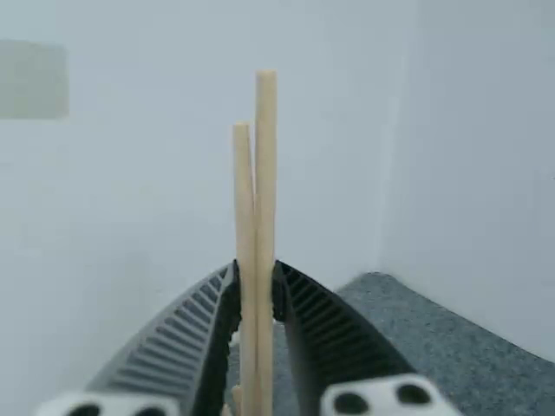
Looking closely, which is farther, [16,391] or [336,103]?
[336,103]

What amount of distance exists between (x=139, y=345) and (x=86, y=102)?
29.3 centimetres

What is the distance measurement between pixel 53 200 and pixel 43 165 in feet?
0.103

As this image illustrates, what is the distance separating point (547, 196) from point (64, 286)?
571 millimetres

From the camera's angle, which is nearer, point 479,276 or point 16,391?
point 16,391

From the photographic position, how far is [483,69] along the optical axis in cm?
52.6

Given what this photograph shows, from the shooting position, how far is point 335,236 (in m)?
0.632

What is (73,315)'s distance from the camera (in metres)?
0.381

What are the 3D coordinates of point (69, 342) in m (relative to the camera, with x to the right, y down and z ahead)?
(-0.204, 0.132, 0.388)

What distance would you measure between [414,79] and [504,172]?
0.622 feet

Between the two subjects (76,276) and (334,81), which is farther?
(334,81)

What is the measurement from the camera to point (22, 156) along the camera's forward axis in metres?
0.308

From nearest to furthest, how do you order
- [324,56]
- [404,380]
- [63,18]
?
[404,380] → [63,18] → [324,56]

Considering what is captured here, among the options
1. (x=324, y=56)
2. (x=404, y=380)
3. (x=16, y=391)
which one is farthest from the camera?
(x=324, y=56)

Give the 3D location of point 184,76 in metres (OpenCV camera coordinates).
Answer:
(-0.088, -0.126, 0.374)

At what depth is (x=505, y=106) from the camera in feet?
1.696

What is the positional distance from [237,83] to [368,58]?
0.729 ft

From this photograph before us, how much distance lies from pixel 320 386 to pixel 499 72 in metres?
0.559

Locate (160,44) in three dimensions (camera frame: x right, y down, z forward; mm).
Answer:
(-103, -146, 350)

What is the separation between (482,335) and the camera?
1.958ft

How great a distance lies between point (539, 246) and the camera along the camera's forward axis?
0.526 m

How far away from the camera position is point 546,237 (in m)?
0.518

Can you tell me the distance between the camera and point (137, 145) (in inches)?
14.40
